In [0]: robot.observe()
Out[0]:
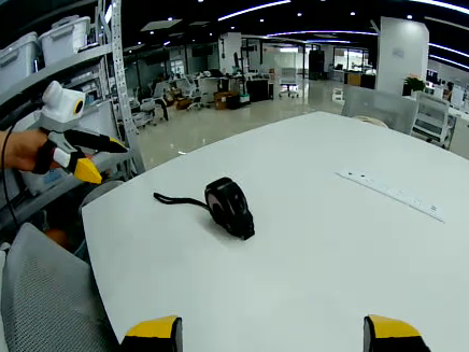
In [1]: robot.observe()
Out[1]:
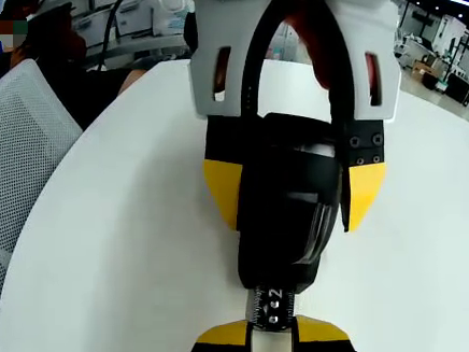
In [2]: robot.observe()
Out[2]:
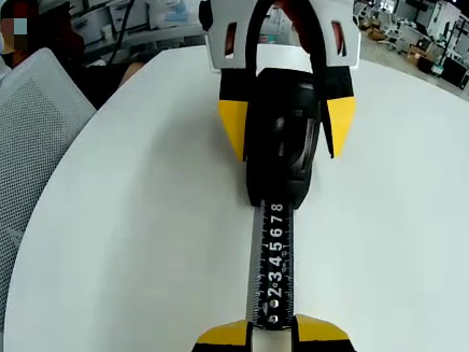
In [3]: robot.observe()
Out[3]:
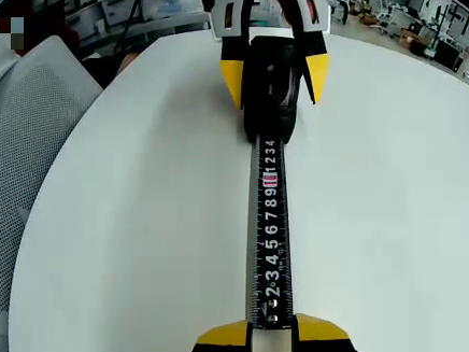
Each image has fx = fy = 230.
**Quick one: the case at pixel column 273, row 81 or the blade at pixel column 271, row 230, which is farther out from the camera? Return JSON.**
{"value": "case"}

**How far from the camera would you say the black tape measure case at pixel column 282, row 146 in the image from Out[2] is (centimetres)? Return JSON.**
{"value_cm": 13}

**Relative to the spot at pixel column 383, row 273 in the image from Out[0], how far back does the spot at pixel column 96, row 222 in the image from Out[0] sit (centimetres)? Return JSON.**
{"value_cm": 22}

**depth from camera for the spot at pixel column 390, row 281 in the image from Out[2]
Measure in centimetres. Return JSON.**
{"value_cm": 12}

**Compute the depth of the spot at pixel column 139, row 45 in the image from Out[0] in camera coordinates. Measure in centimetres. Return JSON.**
{"value_cm": 548}

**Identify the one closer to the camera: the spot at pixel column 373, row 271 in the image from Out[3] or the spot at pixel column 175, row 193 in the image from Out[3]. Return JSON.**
{"value": "spot at pixel column 373, row 271 in the image from Out[3]"}

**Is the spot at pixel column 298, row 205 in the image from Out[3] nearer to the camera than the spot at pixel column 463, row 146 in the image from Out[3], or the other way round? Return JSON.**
{"value": "spot at pixel column 298, row 205 in the image from Out[3]"}

